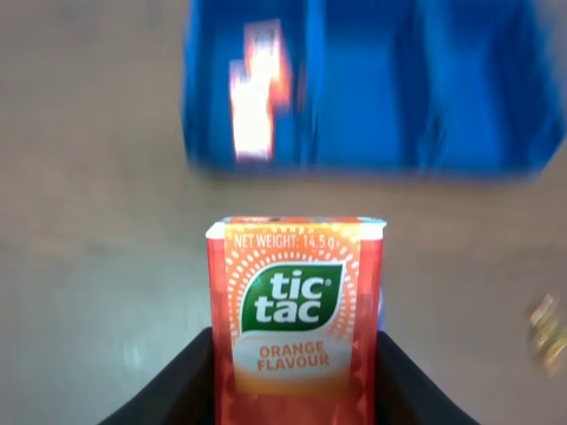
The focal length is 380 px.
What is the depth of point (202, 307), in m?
0.301
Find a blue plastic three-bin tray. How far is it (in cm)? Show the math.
Location: (430, 84)
Endpoints: (186, 88), (559, 88)
Size in pixels = 559 - 186 = 373 px
True size ≈ 29.3 cm
Depth = focal length * true size / size in pixels = 380 * 29.3 / 373 = 29.8 cm
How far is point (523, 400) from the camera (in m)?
0.298
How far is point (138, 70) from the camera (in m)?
0.359
